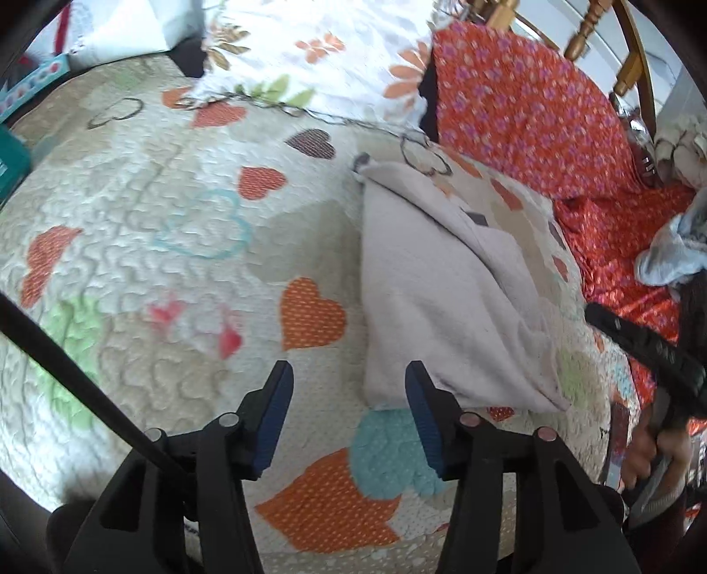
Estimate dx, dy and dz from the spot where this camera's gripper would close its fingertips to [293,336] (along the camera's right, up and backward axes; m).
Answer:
(-0.040, 0.006, -0.060)

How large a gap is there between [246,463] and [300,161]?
331 millimetres

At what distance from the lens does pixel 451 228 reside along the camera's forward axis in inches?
8.94

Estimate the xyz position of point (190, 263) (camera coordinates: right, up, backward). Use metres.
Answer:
(-0.128, 0.026, -0.192)

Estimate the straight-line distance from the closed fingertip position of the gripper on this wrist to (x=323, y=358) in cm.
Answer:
6.3

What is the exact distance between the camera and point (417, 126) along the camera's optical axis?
1.509 ft

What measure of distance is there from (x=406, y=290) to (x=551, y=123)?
0.629 metres

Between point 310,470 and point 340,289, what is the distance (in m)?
0.142

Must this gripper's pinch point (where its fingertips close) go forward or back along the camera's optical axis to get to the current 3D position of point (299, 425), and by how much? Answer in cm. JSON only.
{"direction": "forward", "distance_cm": 2.9}

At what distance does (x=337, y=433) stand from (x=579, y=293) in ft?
1.789

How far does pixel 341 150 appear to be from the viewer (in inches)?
13.57

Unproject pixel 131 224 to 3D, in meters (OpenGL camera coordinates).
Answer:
(-0.201, 0.066, -0.184)

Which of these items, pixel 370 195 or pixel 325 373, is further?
pixel 370 195

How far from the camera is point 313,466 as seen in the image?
148mm

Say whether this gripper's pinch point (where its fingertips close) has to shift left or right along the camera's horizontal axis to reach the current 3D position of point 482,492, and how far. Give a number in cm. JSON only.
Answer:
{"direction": "right", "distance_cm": 3.1}

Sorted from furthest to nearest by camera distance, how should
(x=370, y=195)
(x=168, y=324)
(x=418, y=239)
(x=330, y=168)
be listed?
(x=330, y=168) > (x=370, y=195) > (x=418, y=239) > (x=168, y=324)

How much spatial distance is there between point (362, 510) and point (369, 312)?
140 mm

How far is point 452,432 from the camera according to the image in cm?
7.1

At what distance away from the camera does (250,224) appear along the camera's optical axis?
0.775 ft

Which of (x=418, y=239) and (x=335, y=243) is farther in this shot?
(x=335, y=243)

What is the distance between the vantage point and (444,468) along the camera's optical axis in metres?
0.061

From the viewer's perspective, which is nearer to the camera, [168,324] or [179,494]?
[179,494]

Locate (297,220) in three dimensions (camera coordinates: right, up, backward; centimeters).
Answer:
(-5.1, 7.3, -25.4)

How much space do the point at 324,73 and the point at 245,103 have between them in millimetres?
137

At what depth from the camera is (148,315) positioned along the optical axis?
0.154 metres

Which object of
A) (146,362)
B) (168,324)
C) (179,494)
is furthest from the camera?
(168,324)

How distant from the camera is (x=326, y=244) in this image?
0.815 feet
